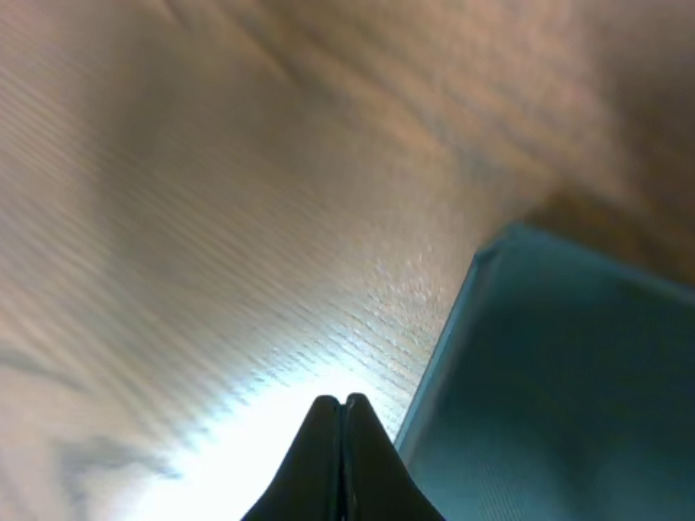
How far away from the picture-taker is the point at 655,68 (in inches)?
7.86

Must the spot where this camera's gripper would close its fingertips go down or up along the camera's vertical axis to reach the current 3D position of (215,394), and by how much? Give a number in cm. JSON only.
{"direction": "down", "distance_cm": 2.8}

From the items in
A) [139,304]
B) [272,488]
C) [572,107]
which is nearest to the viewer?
[272,488]

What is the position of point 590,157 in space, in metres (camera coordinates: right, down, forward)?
(0.103, -0.044, 0.201)

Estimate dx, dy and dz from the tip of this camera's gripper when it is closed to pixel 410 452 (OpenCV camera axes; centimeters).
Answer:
(3.0, 4.7, 10.6)

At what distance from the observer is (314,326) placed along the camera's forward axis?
0.21 metres

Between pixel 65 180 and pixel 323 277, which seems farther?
pixel 65 180

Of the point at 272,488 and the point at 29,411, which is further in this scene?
the point at 29,411

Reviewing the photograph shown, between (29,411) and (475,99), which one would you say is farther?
(29,411)

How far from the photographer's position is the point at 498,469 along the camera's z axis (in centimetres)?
19.5

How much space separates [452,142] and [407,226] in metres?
0.04

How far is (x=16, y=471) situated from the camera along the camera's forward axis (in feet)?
0.76

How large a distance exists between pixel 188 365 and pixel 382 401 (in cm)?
9.3

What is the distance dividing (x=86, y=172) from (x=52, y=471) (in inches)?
5.97

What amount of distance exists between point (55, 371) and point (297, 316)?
130mm

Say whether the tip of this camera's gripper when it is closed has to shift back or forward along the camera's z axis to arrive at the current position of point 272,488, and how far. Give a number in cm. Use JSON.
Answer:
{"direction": "back", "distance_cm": 3.3}

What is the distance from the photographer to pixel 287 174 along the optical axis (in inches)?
8.73

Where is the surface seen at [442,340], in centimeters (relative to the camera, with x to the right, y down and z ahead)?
(4.1, 3.4, 20.3)

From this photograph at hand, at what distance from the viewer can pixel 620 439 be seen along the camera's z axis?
0.617ft

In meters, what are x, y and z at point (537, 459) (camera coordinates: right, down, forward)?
(0.077, 0.081, 0.193)

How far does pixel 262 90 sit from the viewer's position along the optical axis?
0.23 m

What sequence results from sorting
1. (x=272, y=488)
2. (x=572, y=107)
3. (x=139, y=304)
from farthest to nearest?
1. (x=139, y=304)
2. (x=572, y=107)
3. (x=272, y=488)

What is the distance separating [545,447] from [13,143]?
0.989 ft

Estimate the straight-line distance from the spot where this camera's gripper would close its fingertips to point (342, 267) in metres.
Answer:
0.12

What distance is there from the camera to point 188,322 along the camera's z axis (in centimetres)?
22.4

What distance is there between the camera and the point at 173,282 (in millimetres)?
227

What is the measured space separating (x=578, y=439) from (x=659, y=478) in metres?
0.03
